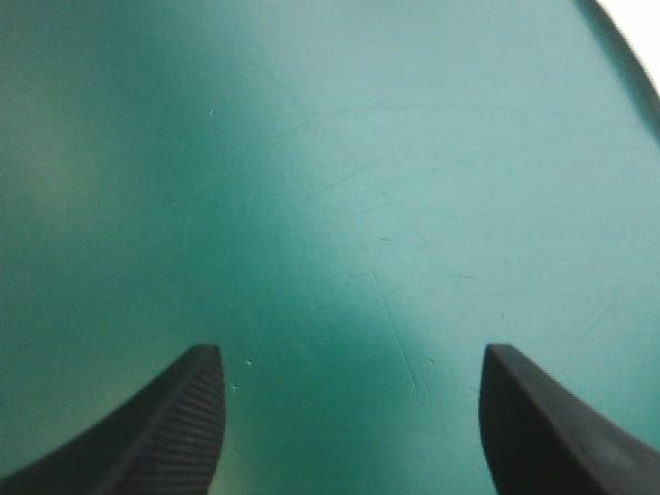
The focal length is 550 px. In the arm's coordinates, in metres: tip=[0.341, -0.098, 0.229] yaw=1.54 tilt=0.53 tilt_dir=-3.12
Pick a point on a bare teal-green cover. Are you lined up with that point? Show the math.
Bare teal-green cover: pixel (278, 167)
Going straight down, the gripper lands at: (364, 353)
Offset right in the picture ~ -0.042 m
Offset up in the picture ~ 0.097 m
Picture right, in the arm's axes = (cos(yaw), sin(yaw)) = (cos(1.54), sin(1.54)) = (0.031, 1.000)
Picture up, in the arm's axes = (-sin(yaw), cos(yaw)) = (-1.000, 0.031)
Move = offset right * picture right + offset up * picture up = -0.042 * (0.031, 1.000) + 0.097 * (-1.000, 0.031) = (-0.098, -0.039) m
New position = tip + move = (0.341, -0.098) + (-0.098, -0.039) = (0.243, -0.137) m
Length of the move = sqrt((-0.098)**2 + (-0.039)**2) = 0.105 m
Lined up (within 0.02 m)? 0.105 >= 0.02, so no
